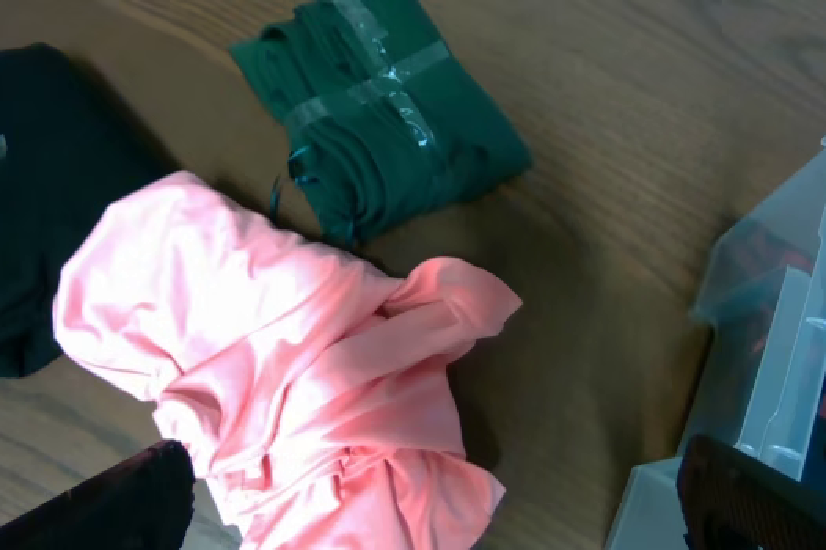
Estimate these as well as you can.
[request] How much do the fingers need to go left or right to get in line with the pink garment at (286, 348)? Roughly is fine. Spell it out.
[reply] left: seven centimetres
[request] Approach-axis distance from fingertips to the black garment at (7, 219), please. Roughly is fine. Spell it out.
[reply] seventeen centimetres
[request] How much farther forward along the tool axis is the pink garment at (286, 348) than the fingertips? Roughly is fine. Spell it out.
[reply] fourteen centimetres
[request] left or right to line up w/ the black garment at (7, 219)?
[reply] left
